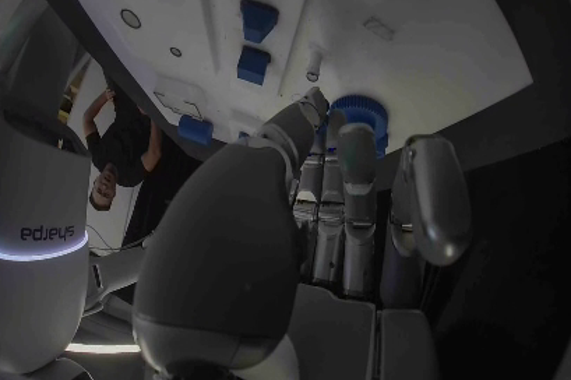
Measured across, the small blue rectangular block near [251, 64] comes to 0.019 meters.
The distance from the camera to the small blue rectangular block near [251, 64] is 0.127 meters.
